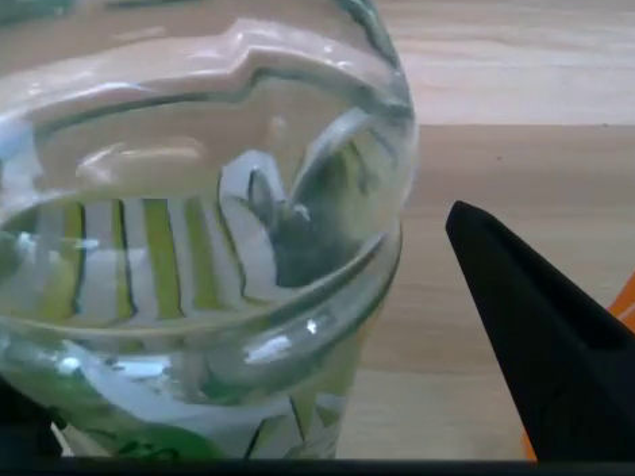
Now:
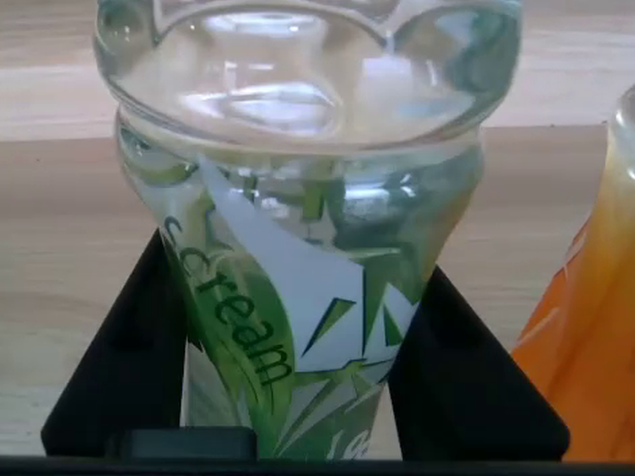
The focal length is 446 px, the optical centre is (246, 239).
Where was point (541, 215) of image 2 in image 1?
[594, 211]
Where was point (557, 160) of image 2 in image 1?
[610, 154]
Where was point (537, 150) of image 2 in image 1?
[588, 144]
